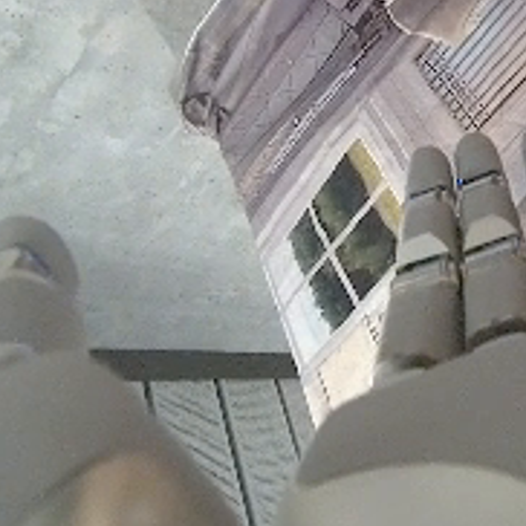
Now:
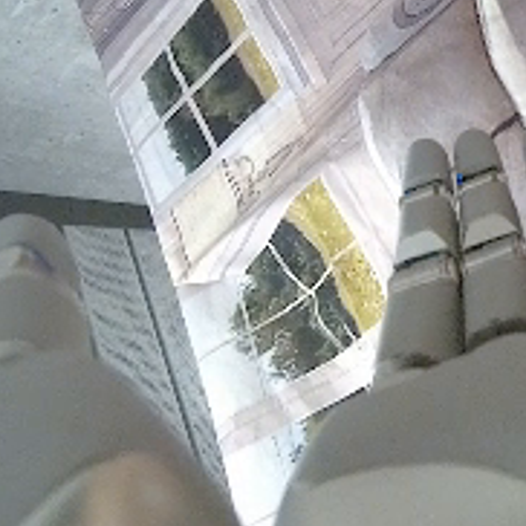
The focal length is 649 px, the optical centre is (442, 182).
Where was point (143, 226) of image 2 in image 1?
[290, 376]
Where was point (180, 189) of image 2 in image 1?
[326, 347]
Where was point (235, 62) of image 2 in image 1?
[374, 214]
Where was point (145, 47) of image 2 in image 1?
[290, 207]
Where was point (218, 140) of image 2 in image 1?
[359, 293]
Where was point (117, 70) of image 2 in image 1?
[265, 231]
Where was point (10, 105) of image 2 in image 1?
[174, 270]
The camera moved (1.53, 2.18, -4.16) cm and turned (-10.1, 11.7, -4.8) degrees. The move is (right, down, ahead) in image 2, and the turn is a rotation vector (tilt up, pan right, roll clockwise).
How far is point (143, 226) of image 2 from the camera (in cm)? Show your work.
In image 1: (290, 376)
Lens distortion: small, but non-square pixels can throw off triangulation
Depth by eye: about 186.9 cm
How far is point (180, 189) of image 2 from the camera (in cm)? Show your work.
In image 1: (326, 347)
Lens distortion: small, but non-square pixels can throw off triangulation
Depth by eye: about 84.2 cm
